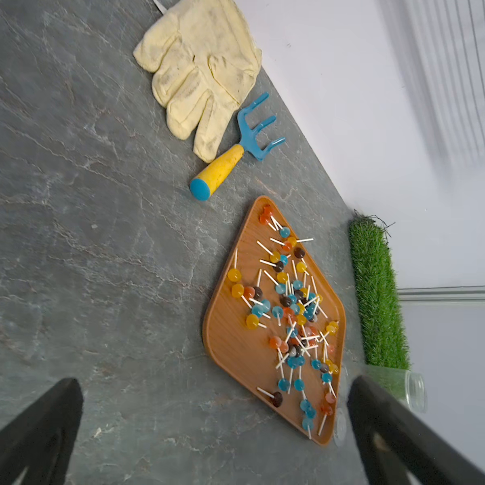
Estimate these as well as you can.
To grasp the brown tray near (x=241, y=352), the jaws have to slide right.
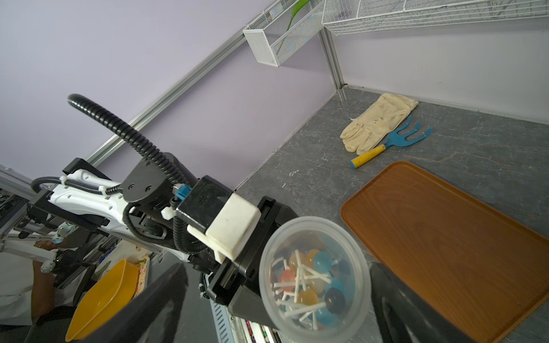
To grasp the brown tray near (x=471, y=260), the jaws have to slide right.
